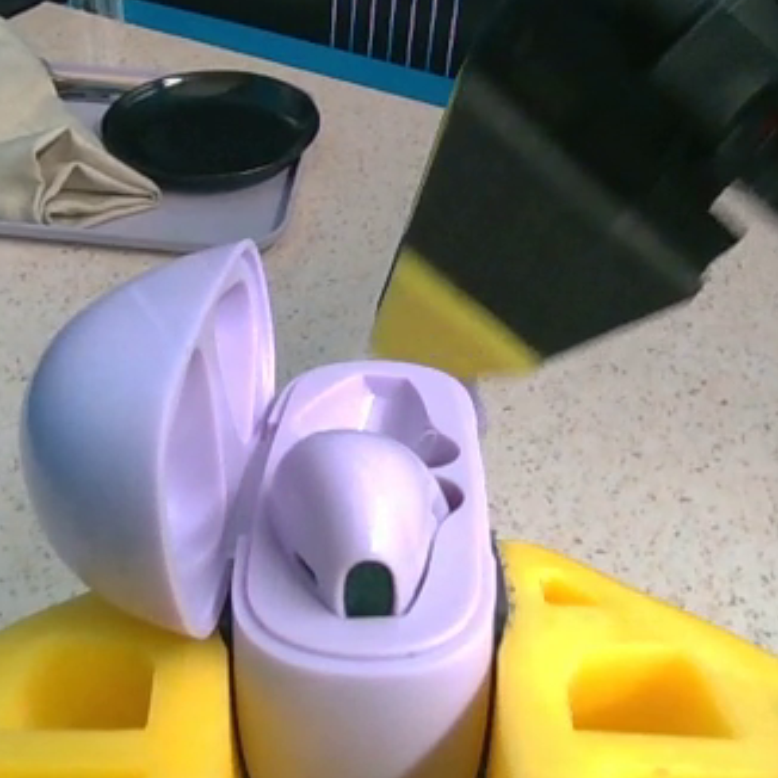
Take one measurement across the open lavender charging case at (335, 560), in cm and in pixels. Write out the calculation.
Real size ≈ 4.4 cm
Edge pixels: (112, 291), (481, 736)
Apparent size = sqrt((481 - 112)^2 + (736 - 291)^2) = 578 px
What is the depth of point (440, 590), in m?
0.066
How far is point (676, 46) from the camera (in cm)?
14.5
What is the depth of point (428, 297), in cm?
18.1
